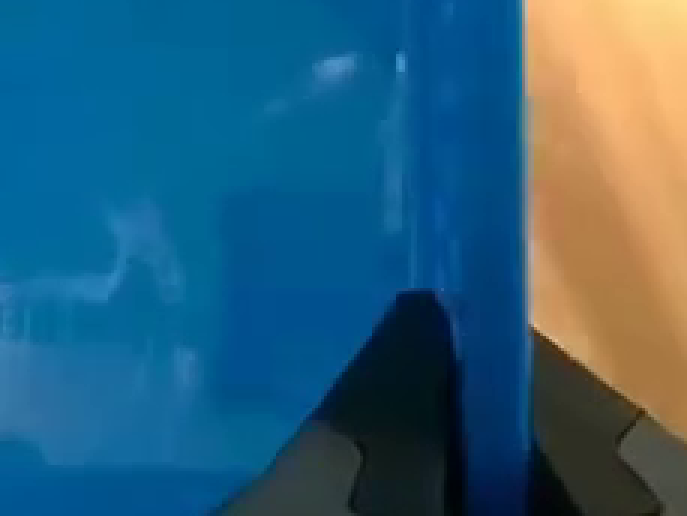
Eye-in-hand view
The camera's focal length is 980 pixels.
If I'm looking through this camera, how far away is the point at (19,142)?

0.180 meters

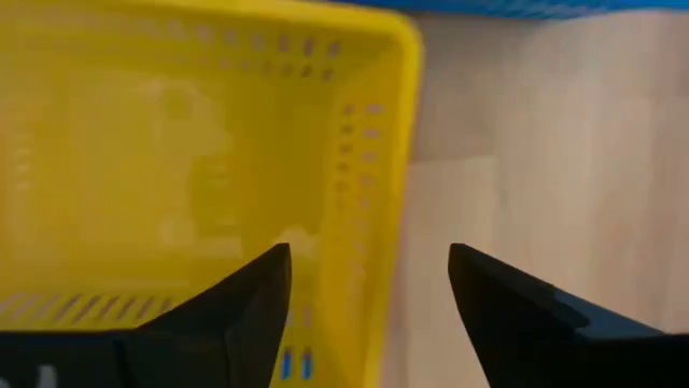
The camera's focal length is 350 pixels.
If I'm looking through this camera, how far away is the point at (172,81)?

0.132 meters

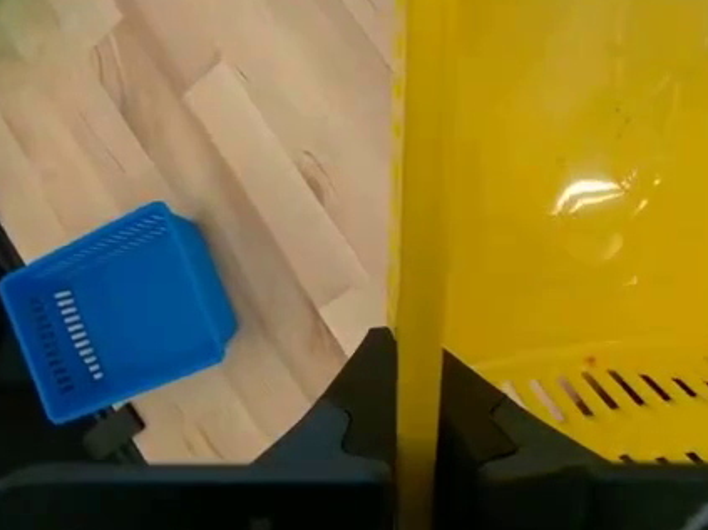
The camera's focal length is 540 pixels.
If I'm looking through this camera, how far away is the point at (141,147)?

0.414 meters

